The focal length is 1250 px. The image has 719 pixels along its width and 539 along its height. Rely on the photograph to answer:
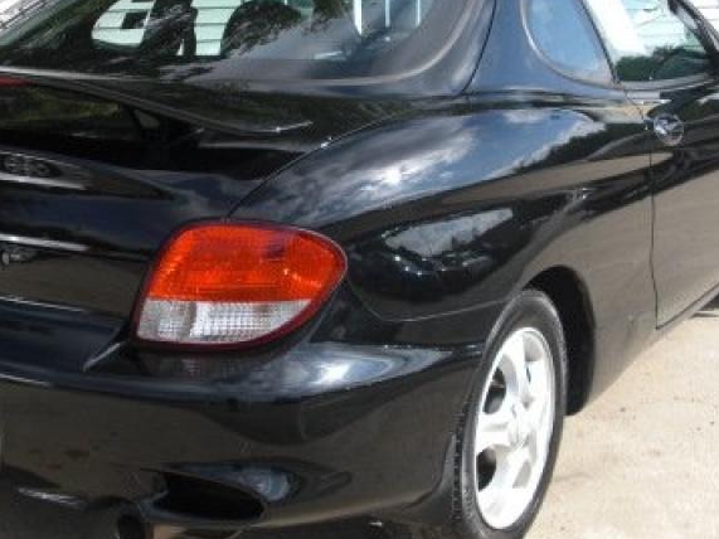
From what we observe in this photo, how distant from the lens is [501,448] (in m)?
3.11

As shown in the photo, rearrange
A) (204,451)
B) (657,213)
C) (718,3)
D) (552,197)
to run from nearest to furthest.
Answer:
(204,451)
(552,197)
(657,213)
(718,3)

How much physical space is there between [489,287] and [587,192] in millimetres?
598

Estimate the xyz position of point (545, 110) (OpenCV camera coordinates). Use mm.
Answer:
(477, -409, 3222)

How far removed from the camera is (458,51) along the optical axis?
3031mm

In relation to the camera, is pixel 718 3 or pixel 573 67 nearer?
pixel 573 67

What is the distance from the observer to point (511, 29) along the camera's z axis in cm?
322

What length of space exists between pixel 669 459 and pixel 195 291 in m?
1.98

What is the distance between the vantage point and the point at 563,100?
3.33 meters

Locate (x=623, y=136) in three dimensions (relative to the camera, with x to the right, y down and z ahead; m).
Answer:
(0.74, -0.37, 3.53)

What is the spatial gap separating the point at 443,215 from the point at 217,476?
0.76m

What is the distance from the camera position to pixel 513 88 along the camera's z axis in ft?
10.3

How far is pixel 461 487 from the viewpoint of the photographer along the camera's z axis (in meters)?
2.84

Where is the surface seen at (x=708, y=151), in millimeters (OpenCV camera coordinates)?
(1138, -386, 4138)

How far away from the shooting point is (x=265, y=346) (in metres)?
2.42

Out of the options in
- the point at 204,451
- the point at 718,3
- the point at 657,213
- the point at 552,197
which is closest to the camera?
the point at 204,451

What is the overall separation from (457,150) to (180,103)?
0.65 m

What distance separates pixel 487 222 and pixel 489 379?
360 millimetres

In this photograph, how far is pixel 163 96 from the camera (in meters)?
2.61

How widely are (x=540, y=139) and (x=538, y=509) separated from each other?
945 millimetres

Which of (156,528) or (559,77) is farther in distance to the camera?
(559,77)

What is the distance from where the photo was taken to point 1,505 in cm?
338

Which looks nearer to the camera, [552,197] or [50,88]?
[50,88]
